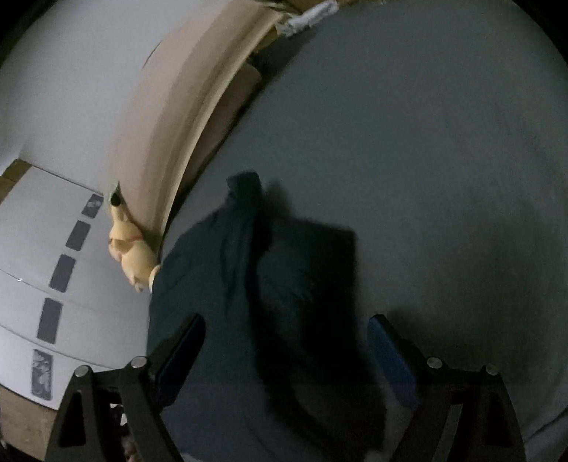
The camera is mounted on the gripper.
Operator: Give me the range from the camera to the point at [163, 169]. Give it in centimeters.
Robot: 66.4
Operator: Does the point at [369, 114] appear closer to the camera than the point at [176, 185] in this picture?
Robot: Yes.
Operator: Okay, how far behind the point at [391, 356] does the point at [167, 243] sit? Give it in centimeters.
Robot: 66.9
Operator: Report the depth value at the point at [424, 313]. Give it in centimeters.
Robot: 11.3
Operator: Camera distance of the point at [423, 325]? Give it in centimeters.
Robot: 11.0
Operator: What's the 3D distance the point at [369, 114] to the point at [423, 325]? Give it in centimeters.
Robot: 21.4
